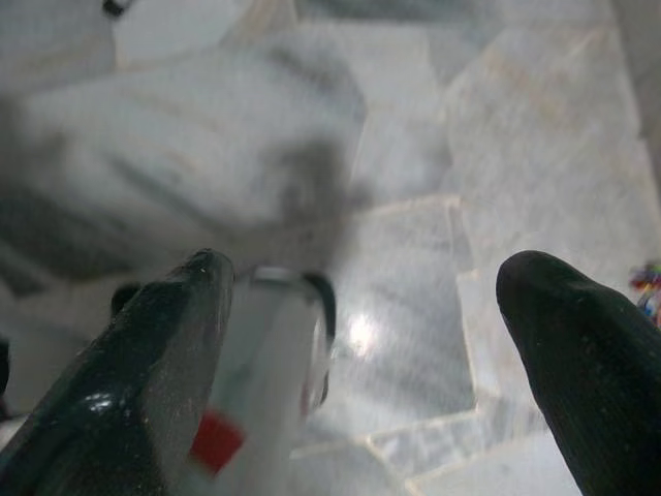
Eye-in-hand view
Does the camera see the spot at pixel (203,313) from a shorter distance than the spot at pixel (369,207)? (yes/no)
Yes.
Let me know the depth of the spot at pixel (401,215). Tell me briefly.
0.625 m.
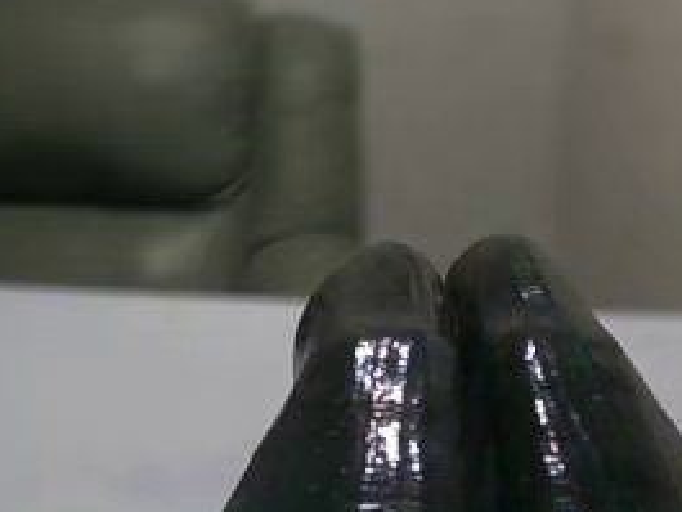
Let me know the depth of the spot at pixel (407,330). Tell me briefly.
0.076 m.
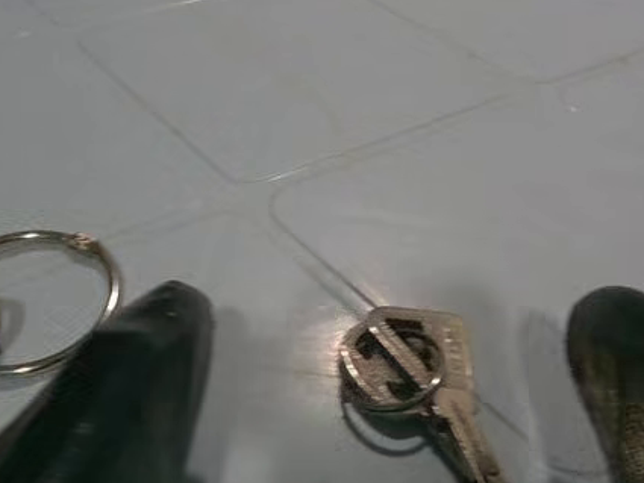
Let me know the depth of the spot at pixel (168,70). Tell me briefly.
0.200 m.
